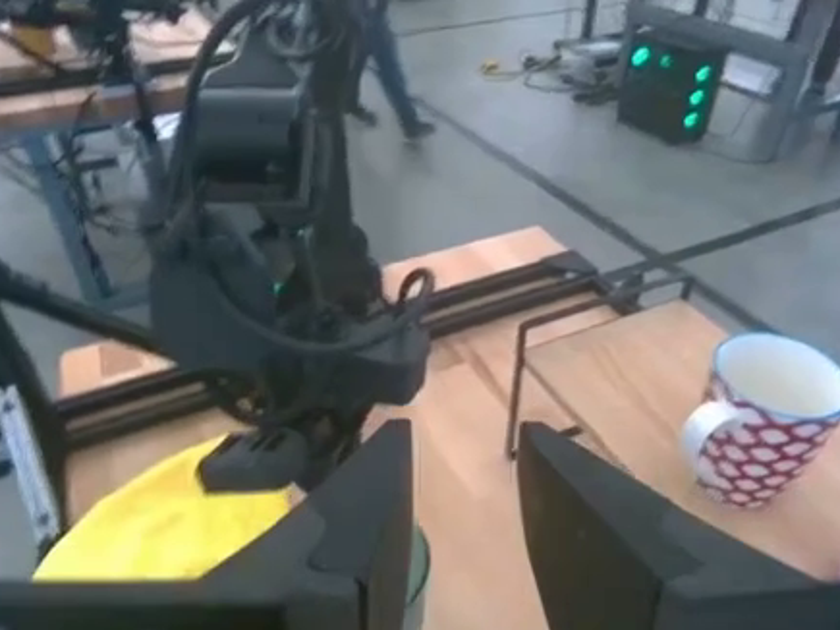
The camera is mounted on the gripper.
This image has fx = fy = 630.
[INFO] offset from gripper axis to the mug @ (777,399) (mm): right: 226; down: 121
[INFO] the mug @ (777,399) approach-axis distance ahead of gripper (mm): 278
